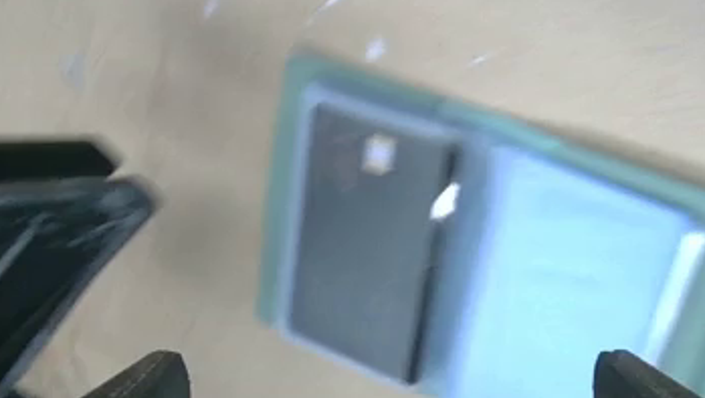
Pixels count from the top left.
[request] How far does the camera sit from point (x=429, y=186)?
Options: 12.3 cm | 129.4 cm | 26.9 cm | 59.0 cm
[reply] 26.9 cm
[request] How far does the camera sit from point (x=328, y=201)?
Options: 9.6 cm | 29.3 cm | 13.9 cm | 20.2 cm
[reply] 29.3 cm
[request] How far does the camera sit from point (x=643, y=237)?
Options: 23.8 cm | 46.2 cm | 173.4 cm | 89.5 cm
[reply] 23.8 cm
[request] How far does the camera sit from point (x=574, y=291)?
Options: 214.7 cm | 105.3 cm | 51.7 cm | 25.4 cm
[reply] 25.4 cm
